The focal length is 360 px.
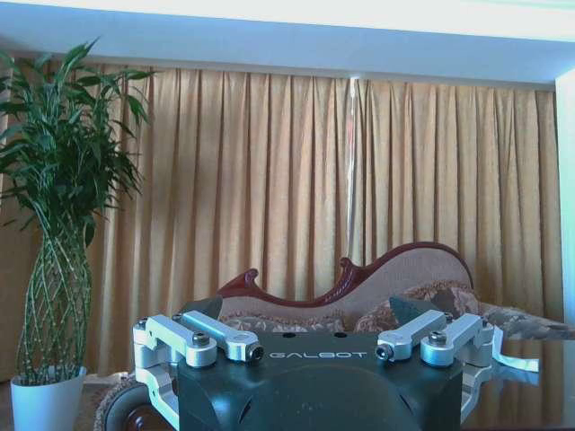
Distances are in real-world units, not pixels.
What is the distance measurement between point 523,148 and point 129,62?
124.94 inches

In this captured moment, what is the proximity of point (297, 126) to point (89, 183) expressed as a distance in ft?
4.963

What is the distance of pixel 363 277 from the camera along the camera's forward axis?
2.163 metres

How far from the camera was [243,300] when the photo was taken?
202.9 cm

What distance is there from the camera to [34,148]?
1745mm

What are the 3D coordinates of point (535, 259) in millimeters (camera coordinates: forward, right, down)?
(2797, 1957, 312)

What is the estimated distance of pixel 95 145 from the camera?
69.58 inches

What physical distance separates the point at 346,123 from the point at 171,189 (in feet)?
4.668

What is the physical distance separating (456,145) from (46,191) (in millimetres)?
2825

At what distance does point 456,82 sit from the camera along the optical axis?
2.832 metres

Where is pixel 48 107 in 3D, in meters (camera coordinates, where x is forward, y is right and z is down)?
(1.829, -1.257, -0.588)

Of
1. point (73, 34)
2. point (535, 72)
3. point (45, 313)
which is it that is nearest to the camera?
point (45, 313)

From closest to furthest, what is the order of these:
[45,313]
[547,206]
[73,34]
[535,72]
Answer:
[45,313], [73,34], [535,72], [547,206]

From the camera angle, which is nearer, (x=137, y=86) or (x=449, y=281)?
(x=449, y=281)

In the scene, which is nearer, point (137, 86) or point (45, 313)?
point (45, 313)

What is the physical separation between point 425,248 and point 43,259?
2124 mm

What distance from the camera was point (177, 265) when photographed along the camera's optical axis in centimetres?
260.6

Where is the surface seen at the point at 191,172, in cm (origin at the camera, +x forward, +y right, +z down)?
(263.5, -72.5, -35.1)

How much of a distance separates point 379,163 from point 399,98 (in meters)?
0.573

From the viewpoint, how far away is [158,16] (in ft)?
6.247

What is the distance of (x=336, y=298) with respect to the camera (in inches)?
83.49

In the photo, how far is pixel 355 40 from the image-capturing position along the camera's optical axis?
209.8 cm

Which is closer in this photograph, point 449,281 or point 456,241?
point 449,281
